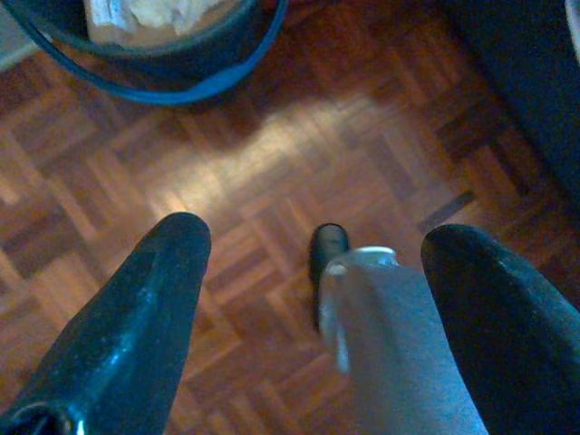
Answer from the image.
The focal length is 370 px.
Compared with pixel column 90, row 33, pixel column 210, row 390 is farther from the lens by twenty-four centimetres.
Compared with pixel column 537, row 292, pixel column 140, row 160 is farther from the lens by fifty-five centimetres.
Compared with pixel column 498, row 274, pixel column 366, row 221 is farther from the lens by fifty-six centimetres.
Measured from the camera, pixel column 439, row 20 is sixty-three centimetres away.
